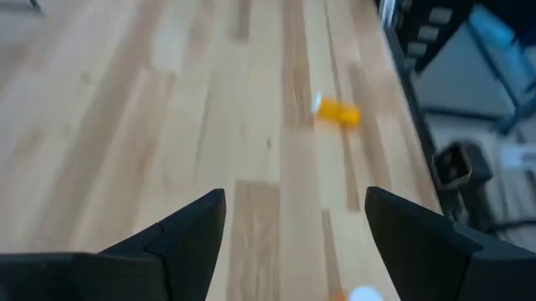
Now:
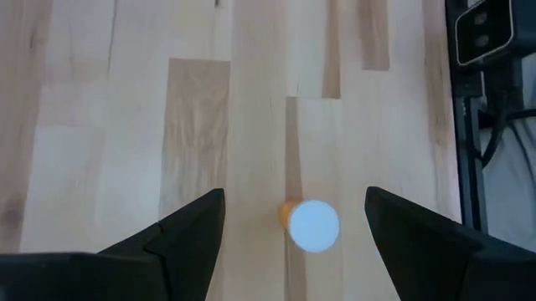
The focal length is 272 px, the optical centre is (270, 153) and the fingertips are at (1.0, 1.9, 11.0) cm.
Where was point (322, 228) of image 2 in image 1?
out of view
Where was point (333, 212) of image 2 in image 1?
[379, 296]
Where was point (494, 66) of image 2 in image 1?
[466, 190]
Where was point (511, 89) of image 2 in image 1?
[480, 207]
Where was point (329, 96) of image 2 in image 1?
[352, 211]
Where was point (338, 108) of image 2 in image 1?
[360, 220]
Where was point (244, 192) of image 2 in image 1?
[295, 289]
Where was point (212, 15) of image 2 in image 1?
[265, 152]
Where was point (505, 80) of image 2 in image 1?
[475, 201]
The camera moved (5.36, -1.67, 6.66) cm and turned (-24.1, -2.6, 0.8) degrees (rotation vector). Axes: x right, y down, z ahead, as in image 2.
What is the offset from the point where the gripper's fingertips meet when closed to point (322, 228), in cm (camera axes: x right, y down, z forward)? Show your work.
In image 1: out of view, so can't triangulate
Depth by eye ≈ 14.0 cm
Right of the camera = (x - centre x) × depth / focal length = (322 - 270) × 14.0 / 272 = 2.7 cm
Down from the camera = (y - centre y) × depth / focal length = (228 - 153) × 14.0 / 272 = 3.9 cm
From the fingertips = (right, down, depth) - fingertips = (2.7, 3.9, 14.0) - (1.0, 1.9, 11.0) = (1.7, 2.0, 3.0) cm
Between the fingers? no
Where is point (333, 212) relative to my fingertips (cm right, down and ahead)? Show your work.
In image 1: (379, 296)
Lens distortion: small
Corrected for the turn = (379, 296) rotated by (24.1, 2.6, -0.8) degrees = (381, 170)
Disparity in x = 381 - 333 = 48 px
Pixels from centre = 381 - 270 = 111 px
Depth = (focal length × move right - pixels from centre × move ahead) / disparity = (272 × 5.36 - 111 × 6.66) / 48 = (1457.92 - 739.26) / 48 = 718.66 / 48 = 15.0 cm
Right of the camera = (x - centre x) × depth / focal length = (333 - 270) × 15.0 / 272 = 3.5 cm
Down from the camera = (y - centre y) × depth / focal length = (212 - 153) × 15.0 / 272 = 3.3 cm
From the fingertips = (right, down, depth) - fingertips = (3.5, 3.3, 15.0) - (1.0, 1.9, 11.0) = (2.5, 1.4, 4.0) cm
Between the fingers? no
